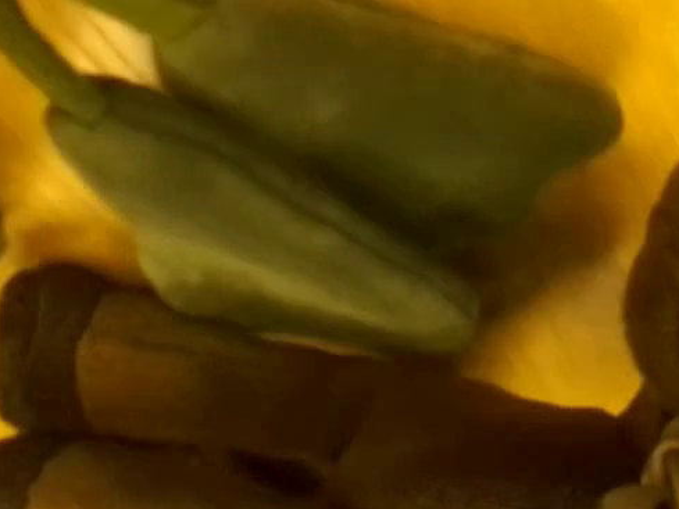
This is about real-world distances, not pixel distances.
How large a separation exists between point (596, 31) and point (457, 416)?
0.238 ft

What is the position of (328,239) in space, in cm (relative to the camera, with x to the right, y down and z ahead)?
(-0.1, -0.2, 17.3)

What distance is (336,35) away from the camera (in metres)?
0.163

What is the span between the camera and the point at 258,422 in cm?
18.7

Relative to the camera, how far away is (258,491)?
18.3 cm

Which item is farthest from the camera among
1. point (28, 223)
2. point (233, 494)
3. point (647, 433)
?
point (28, 223)

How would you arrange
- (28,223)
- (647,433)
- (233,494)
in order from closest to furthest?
1. (647,433)
2. (233,494)
3. (28,223)

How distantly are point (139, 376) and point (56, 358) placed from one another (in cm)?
1.5

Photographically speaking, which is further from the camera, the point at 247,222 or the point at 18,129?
the point at 18,129

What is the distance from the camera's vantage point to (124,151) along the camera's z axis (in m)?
0.159

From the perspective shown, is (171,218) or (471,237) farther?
(471,237)

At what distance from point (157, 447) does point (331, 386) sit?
0.034 meters

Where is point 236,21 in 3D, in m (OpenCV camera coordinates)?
(-0.014, -0.034, 0.159)

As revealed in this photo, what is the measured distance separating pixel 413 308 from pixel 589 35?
0.058 metres

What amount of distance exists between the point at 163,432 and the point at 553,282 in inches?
3.32

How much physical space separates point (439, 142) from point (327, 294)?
3.2 cm

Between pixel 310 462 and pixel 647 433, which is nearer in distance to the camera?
pixel 647 433

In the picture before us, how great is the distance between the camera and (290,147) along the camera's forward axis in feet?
0.562

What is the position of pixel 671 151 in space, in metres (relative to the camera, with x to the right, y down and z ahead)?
(0.065, -0.021, 0.194)

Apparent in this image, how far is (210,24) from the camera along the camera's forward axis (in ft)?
0.519

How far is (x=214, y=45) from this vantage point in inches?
6.27

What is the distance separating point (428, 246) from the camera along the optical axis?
0.639ft

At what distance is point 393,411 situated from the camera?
17.9cm
